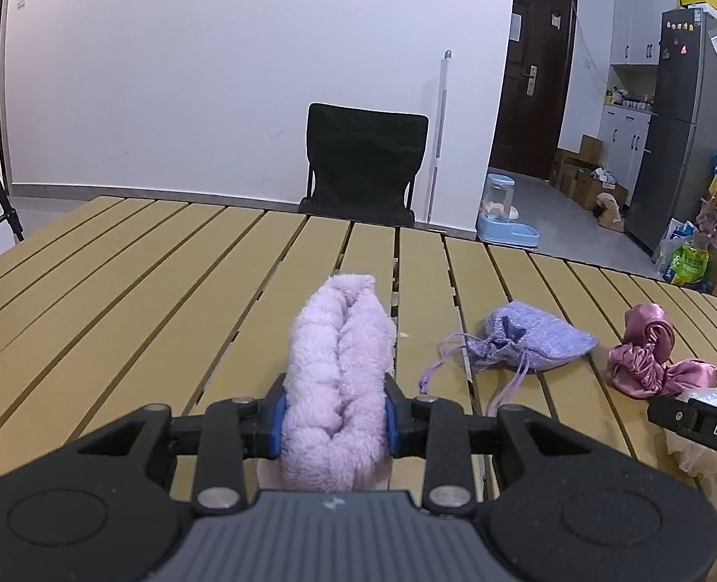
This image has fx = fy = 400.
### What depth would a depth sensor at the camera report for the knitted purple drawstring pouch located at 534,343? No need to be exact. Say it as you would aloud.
Twenty-seven centimetres.

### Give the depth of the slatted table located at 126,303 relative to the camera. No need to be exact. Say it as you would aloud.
Thirty centimetres.

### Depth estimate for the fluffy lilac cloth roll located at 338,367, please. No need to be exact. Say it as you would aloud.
Thirteen centimetres.

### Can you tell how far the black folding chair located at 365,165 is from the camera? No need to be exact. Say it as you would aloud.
One hundred seventeen centimetres.

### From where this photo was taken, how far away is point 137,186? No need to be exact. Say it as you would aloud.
One hundred eighty centimetres.

